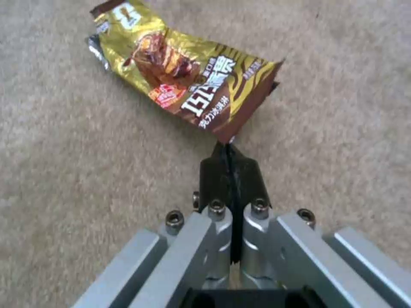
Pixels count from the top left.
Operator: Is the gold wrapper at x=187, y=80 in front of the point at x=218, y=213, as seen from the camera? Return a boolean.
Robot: false
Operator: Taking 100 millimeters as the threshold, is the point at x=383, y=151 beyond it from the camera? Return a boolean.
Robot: true
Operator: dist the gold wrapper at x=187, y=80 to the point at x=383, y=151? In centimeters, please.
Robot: Straight line: 16.5 centimeters.
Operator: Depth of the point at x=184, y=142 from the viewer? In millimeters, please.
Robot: Somewhere near 170 millimeters.
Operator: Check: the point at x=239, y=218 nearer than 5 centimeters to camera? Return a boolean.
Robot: false
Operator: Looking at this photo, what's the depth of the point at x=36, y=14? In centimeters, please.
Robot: I'd estimate 24.6 centimeters.
